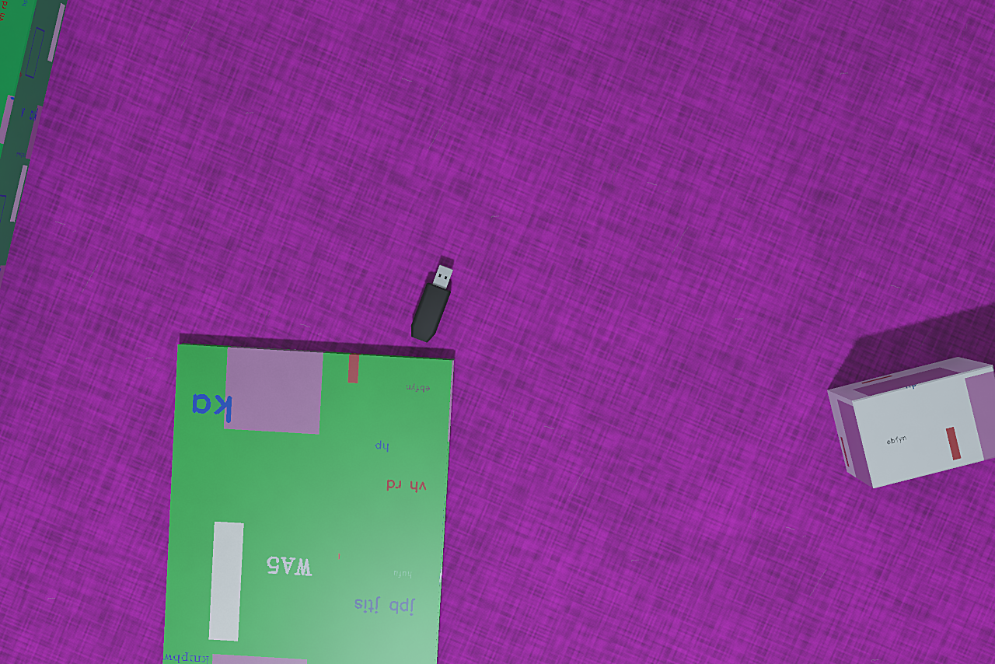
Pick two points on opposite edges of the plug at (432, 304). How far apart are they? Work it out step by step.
Physical span ≈ 4.3 cm
Edge pixels: (419, 339), (446, 267)
Span in the image = √((446 - 419)² + (339 - 267)²) = 77 px
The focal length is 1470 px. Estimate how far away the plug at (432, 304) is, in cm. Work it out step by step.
Depth = focal length · physical span / span in the image = 1470 · 4.3 / 77 = 82.1 cm
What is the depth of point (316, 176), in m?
0.837
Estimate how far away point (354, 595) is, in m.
0.839
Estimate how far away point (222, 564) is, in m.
0.838
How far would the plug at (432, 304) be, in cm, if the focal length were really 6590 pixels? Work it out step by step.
Depth = focal length · physical span / span in the image = 6590 · 4.3 / 77 = 368.0 cm
